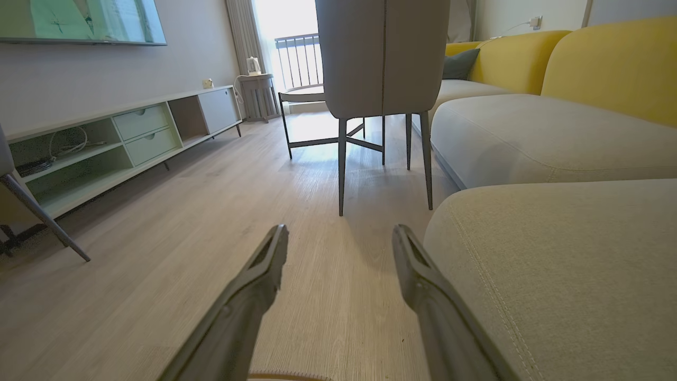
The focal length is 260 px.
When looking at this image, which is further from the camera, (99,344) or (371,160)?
(371,160)

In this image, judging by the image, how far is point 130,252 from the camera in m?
1.076

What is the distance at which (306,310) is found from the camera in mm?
712

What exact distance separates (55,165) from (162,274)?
91.6cm

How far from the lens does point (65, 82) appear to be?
5.268 ft

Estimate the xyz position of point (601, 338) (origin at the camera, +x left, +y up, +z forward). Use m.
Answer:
(-0.247, -0.140, 0.228)

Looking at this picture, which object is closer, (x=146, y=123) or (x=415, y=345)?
(x=415, y=345)

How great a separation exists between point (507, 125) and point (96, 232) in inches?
74.20

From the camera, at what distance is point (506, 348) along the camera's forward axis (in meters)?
0.265

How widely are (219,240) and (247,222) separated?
0.477 ft

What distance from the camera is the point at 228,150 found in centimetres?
240.2

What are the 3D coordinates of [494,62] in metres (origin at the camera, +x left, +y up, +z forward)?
(-1.240, 0.998, 2.005)

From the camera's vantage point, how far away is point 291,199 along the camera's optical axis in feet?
4.405

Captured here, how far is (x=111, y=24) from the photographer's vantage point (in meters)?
1.914

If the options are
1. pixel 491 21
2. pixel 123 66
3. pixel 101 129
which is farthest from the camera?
pixel 491 21

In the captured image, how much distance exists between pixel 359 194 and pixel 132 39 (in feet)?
7.708

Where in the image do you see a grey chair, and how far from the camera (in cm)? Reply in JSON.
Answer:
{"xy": [381, 58], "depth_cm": 84.1}

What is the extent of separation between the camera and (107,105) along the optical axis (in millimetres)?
1868
